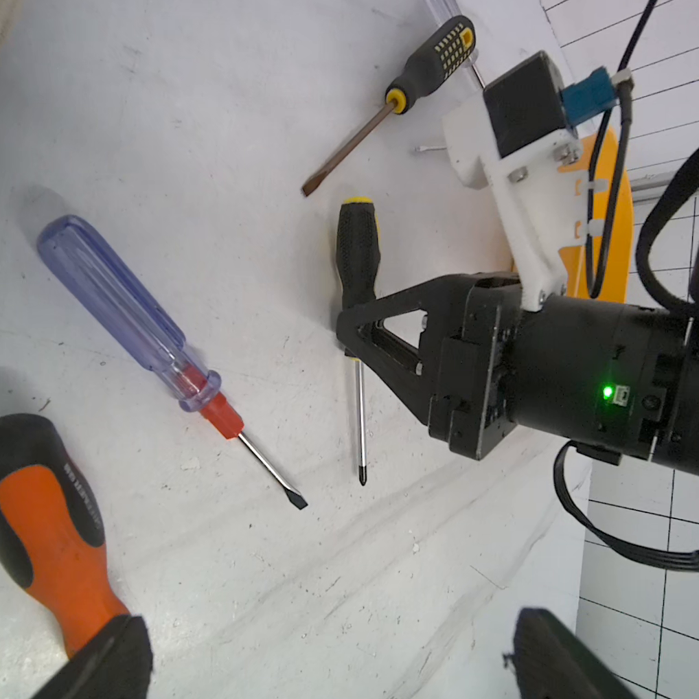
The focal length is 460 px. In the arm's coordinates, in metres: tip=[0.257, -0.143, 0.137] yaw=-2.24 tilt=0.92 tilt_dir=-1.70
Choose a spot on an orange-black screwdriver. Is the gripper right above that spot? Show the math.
Orange-black screwdriver: pixel (42, 521)
Where the gripper would land: (105, 513)
Error right in the picture ≈ -0.022 m
Error up in the picture ≈ 0.005 m
Picture right, in the arm's axes = (cos(yaw), sin(yaw)) = (cos(-2.24), sin(-2.24)) = (-0.620, -0.784)
Picture up, in the arm's axes = (-sin(yaw), cos(yaw)) = (0.784, -0.620)
Move = error right × picture right + error up × picture up = -0.022 × (-0.620, -0.784) + 0.005 × (0.784, -0.620) = (0.018, 0.014) m
New position = tip + move = (0.257, -0.143) + (0.018, 0.014) = (0.275, -0.129) m
Distance to move = √(0.018² + 0.014²) = 0.023 m
Lined up (within 0.02 m)? 0.023 ≥ 0.02, so no
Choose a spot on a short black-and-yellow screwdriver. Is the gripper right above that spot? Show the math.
Short black-and-yellow screwdriver: pixel (435, 60)
Where the gripper would land: (105, 513)
Error right in the picture ≈ 0.214 m
Error up in the picture ≈ 0.226 m
Picture right, in the arm's axes = (cos(yaw), sin(yaw)) = (cos(-2.24), sin(-2.24)) = (-0.620, -0.784)
Picture up, in the arm's axes = (-sin(yaw), cos(yaw)) = (0.784, -0.620)
Move = error right × picture right + error up × picture up = 0.214 × (-0.620, -0.784) + 0.226 × (0.784, -0.620) = (0.045, -0.308) m
New position = tip + move = (0.257, -0.143) + (0.045, -0.308) = (0.302, -0.451) m
Distance to move = √(0.045² + (-0.308)²) = 0.311 m
Lined up (within 0.02 m)? 0.311 ≥ 0.02, so no
